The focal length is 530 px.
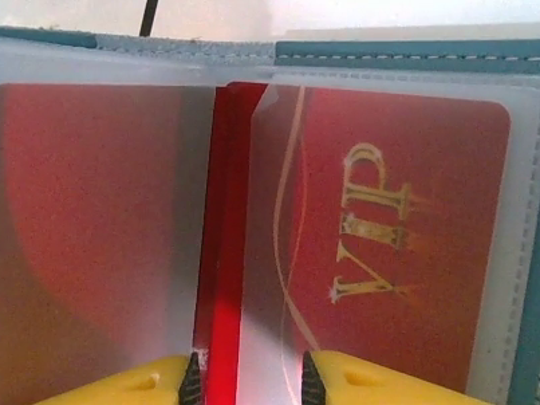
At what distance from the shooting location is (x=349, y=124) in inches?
3.59

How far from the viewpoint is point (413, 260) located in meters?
0.088

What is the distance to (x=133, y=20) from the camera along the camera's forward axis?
13.1cm

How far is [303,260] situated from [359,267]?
1.2 cm

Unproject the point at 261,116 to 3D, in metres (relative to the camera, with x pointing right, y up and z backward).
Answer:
(-0.002, 0.017, -0.101)

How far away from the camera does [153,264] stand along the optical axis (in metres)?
0.098

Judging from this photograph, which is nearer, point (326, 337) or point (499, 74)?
point (499, 74)

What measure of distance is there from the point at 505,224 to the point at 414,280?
0.66 inches

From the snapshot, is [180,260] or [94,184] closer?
[94,184]

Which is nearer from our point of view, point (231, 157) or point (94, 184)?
point (94, 184)

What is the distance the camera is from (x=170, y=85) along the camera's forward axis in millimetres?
91

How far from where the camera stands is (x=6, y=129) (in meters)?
0.065

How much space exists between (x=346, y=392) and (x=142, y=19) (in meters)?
0.100

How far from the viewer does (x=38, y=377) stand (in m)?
0.077

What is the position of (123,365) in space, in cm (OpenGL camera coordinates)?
(-2.7, -3.0, -9.6)

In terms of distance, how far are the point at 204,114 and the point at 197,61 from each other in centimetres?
1.1

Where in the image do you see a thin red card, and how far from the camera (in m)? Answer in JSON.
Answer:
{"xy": [237, 260], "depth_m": 0.111}

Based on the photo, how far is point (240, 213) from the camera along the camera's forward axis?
108 mm
